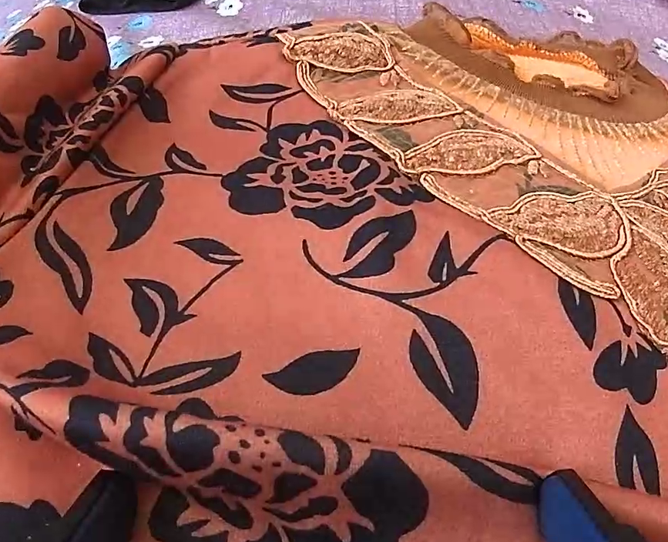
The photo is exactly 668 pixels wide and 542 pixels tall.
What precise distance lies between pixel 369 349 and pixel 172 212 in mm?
90

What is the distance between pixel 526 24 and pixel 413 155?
20.8 centimetres

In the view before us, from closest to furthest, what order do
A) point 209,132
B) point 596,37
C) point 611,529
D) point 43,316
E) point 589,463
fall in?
point 611,529 < point 589,463 < point 43,316 < point 209,132 < point 596,37

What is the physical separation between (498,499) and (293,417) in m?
0.057

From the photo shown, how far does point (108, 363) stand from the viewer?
0.128 m

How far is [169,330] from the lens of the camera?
5.37 inches

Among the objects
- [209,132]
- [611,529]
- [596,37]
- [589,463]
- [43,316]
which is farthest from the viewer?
[596,37]

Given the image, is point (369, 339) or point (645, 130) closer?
point (369, 339)

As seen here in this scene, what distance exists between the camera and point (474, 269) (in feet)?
0.496

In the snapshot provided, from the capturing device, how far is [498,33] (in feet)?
0.831

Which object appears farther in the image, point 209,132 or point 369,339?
point 209,132

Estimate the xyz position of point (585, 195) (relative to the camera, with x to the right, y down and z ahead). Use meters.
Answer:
(0.103, -0.034, 0.174)

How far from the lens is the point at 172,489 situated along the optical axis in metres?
0.106

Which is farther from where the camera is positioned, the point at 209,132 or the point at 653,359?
the point at 209,132

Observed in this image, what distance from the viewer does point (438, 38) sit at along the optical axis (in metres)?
0.245

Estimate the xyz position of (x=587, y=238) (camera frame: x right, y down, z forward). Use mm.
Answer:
(94, -15, 159)

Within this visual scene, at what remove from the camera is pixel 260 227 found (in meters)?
0.163

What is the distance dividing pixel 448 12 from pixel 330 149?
152mm

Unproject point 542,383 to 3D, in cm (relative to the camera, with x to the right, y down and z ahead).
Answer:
(6.1, 3.1, 12.6)

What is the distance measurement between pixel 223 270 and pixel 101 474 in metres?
0.075

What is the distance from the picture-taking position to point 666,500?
94mm

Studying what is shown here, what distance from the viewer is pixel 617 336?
0.441ft
